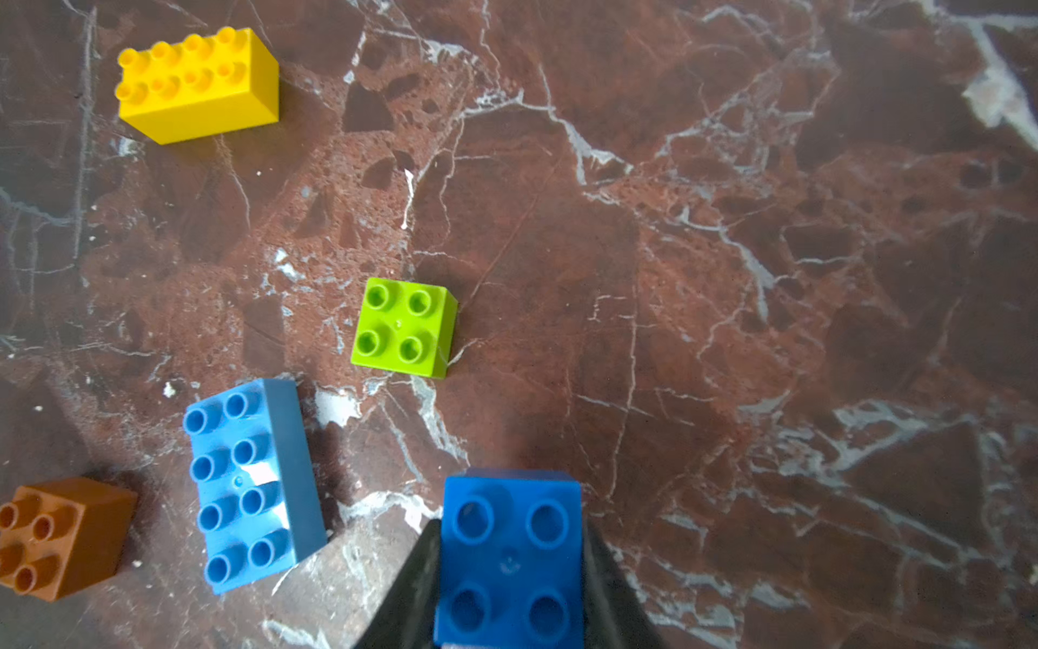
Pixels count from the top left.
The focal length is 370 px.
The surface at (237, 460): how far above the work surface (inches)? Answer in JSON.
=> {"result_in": 0.9}
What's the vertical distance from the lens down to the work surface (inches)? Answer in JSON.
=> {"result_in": 5.9}
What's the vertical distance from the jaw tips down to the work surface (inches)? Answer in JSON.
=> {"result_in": 1.8}
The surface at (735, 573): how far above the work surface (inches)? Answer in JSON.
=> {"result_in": 0.0}
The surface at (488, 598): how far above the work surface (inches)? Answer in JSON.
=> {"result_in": 2.5}
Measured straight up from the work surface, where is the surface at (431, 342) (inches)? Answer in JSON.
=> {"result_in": 0.7}
